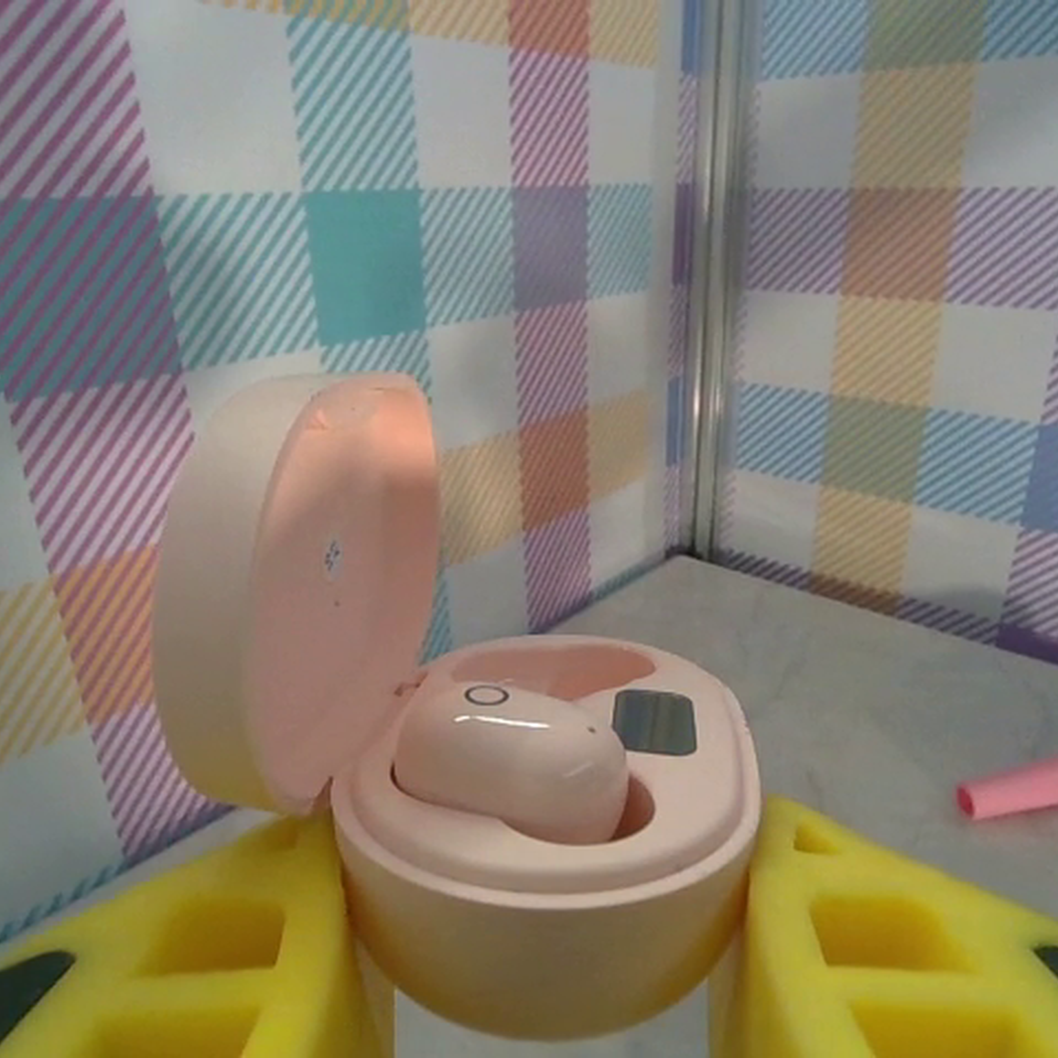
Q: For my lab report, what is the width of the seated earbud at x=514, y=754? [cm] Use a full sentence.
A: A grasp on the seated earbud at x=514, y=754 requires a jaw opening of about 1.2 cm.
